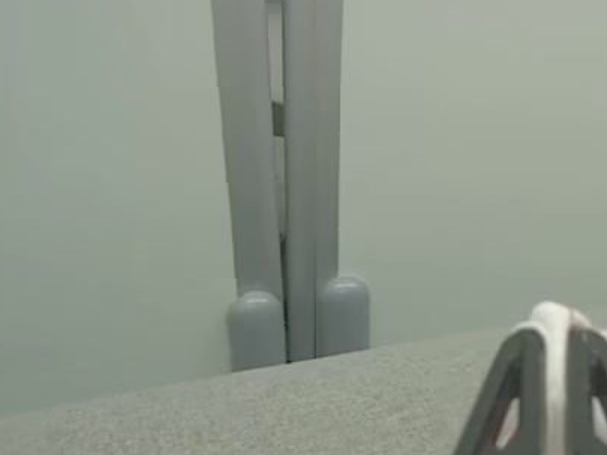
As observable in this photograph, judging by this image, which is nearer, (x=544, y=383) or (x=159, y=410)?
(x=544, y=383)

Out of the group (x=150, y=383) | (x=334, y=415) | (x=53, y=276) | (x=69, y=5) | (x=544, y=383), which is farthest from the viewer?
(x=150, y=383)

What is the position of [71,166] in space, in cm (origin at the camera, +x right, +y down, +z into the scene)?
(-13.6, -3.5, 51.6)

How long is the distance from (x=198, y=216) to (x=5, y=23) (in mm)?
155

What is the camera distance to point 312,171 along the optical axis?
55.9 cm

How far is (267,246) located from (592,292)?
1.056 ft

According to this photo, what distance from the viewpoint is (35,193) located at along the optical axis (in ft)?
1.699

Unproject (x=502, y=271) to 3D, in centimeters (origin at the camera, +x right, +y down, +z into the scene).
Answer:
(17.4, 3.7, 64.2)

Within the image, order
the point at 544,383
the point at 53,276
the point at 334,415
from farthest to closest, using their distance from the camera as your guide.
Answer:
the point at 53,276
the point at 334,415
the point at 544,383

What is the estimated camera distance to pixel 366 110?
546mm

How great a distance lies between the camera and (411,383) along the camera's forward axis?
28.3 centimetres

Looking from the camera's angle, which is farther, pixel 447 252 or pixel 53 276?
pixel 447 252

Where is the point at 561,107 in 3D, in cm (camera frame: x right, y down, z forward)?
(20.6, -10.2, 58.4)

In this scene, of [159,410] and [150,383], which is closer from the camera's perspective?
[159,410]

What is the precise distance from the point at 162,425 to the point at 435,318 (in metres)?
0.405

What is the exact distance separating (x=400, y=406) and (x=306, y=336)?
354 millimetres

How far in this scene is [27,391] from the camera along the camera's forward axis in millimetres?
574

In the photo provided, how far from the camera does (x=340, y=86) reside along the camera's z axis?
535mm

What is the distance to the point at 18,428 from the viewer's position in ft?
0.916

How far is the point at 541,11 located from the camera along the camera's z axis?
0.543 meters

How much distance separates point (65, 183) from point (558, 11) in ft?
1.179

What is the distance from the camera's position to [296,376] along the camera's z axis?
0.979 feet

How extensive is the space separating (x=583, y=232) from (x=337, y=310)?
24.0cm
